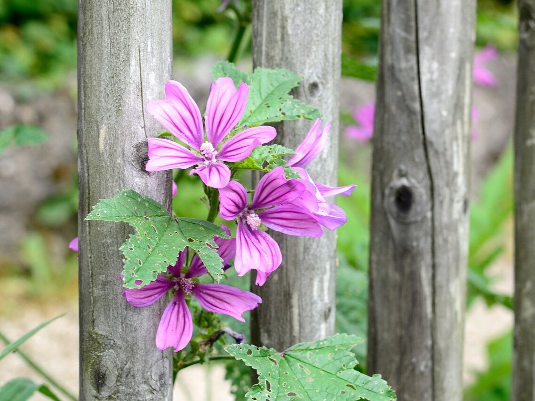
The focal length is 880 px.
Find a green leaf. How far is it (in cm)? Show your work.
Location: (157, 237)
Endpoints: (91, 211), (221, 263)
Apparent span = √((221 - 91)² + (263 - 211)²) = 140 px
True span ≈ 5.3 cm
Depth = focal length × true span / apparent span = 880 × 5.3 / 140 = 33.3 cm
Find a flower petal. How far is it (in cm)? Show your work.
Location: (224, 108)
Endpoints: (213, 146), (231, 78)
Apparent span = √((231 - 213)² + (146 - 78)²) = 70 px
True span ≈ 2.8 cm
Depth = focal length × true span / apparent span = 880 × 2.8 / 70 = 35.2 cm
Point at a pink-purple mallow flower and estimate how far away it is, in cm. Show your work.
Location: (191, 287)
Endpoints: (133, 305), (251, 292)
Apparent span = √((251 - 133)² + (305 - 292)²) = 119 px
True span ≈ 4.9 cm
Depth = focal length × true span / apparent span = 880 × 4.9 / 119 = 36.2 cm
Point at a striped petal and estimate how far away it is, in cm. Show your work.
Location: (179, 114)
Endpoints: (165, 84), (199, 146)
Apparent span = √((199 - 165)² + (146 - 84)²) = 71 px
True span ≈ 2.8 cm
Depth = focal length × true span / apparent span = 880 × 2.8 / 71 = 34.7 cm
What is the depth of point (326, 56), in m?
0.436
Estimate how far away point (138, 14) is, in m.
0.362
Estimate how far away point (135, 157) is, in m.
0.361
